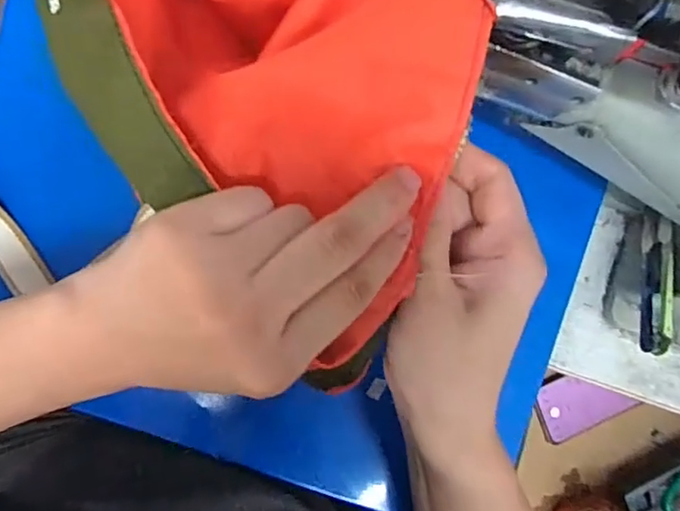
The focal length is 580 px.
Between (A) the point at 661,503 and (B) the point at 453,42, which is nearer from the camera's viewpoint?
(B) the point at 453,42

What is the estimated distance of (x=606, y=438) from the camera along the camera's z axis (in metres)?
0.740

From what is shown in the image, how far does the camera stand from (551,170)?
42.9 centimetres

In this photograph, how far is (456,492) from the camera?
0.952 ft

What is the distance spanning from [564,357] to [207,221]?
35.2 cm

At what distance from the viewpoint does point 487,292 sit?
0.251m

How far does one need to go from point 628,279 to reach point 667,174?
0.157 m

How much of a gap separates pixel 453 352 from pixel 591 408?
1.827 ft

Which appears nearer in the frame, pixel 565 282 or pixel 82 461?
pixel 82 461

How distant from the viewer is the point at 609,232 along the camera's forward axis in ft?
1.558

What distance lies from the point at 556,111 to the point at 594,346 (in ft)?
0.791

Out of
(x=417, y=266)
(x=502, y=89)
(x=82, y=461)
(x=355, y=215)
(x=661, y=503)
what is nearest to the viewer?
(x=355, y=215)

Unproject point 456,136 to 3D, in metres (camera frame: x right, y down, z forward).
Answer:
(0.049, -0.050, 0.249)

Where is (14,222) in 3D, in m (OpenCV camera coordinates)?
(-0.220, -0.022, 0.386)

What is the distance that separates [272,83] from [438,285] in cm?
11.2

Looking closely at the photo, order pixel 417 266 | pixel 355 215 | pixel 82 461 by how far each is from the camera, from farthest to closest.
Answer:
1. pixel 82 461
2. pixel 417 266
3. pixel 355 215

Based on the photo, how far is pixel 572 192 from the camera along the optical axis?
1.401ft

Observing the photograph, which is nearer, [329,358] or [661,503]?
[329,358]

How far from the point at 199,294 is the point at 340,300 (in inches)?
2.03

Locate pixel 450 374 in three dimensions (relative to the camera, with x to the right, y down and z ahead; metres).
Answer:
(0.047, 0.051, 0.250)

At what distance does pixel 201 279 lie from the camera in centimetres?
19.9

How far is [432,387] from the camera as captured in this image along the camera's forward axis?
0.838ft

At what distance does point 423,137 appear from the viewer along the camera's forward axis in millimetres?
247
